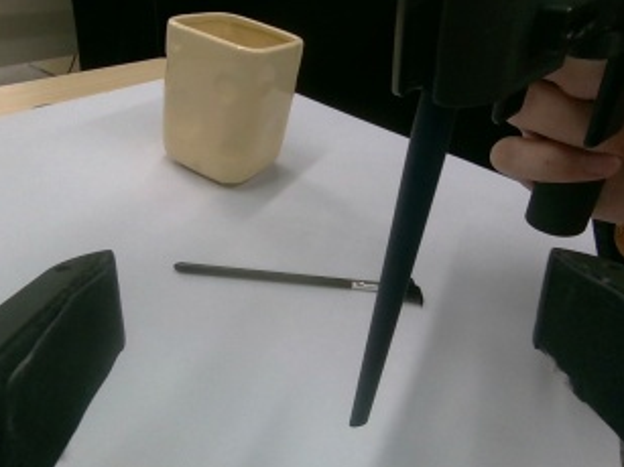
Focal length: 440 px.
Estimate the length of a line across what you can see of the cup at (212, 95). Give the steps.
Real size ≈ 9.6 cm
Edges: (166, 87), (290, 110)
Apparent size = √((290 − 166)² + (110 − 87)²) = 126 px
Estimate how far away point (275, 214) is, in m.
0.341
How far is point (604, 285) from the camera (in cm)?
7.4
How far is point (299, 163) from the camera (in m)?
0.417
